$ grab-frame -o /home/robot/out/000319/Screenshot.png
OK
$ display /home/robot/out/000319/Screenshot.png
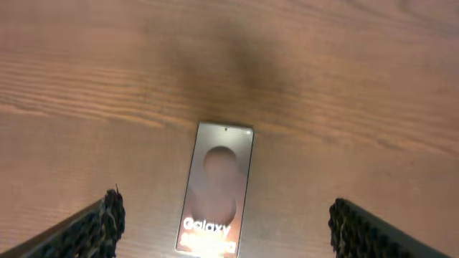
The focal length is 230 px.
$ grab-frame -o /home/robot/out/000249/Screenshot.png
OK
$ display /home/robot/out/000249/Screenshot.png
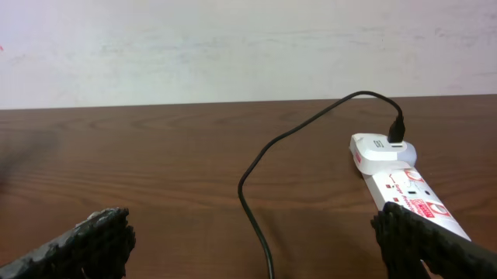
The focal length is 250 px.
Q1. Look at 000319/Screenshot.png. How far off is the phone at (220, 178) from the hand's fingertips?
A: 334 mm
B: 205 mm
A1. B

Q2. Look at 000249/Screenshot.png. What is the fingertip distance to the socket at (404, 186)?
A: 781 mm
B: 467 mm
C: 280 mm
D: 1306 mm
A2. C

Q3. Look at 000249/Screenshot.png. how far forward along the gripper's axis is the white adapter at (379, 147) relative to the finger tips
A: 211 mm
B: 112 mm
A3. A

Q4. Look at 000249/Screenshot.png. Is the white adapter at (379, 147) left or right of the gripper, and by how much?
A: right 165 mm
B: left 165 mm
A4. A

